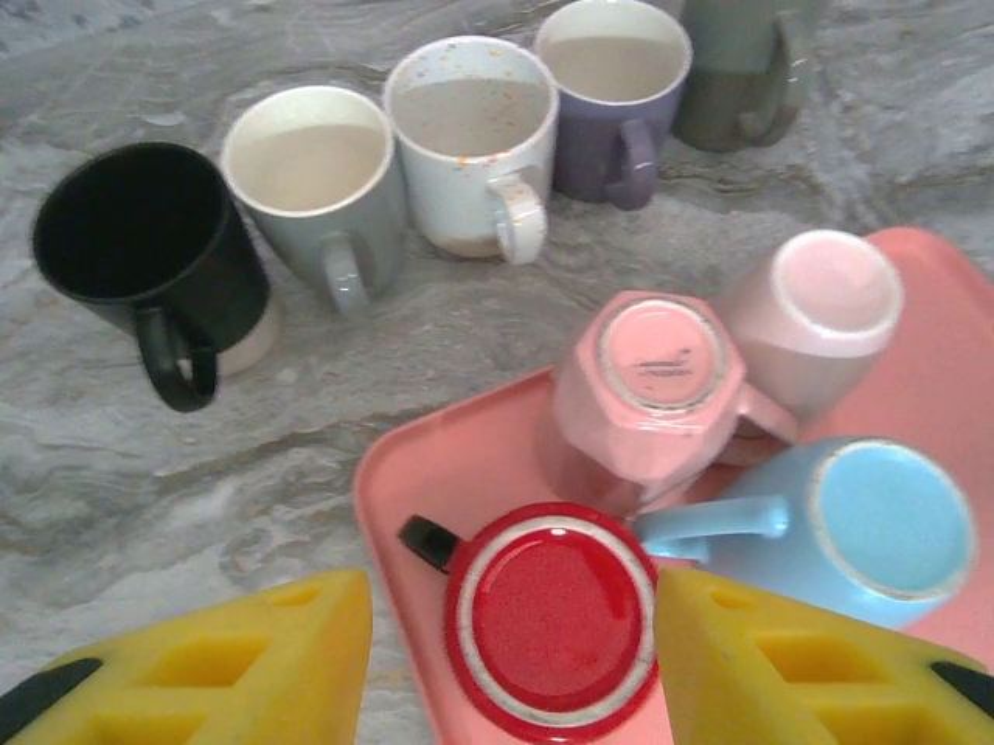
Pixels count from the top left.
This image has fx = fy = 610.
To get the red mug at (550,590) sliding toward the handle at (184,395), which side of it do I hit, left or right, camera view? Right
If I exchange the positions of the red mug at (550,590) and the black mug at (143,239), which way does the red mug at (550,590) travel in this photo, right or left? Left
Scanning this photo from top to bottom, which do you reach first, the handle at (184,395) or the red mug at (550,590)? The handle
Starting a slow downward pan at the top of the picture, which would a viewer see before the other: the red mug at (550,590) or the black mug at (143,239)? The black mug
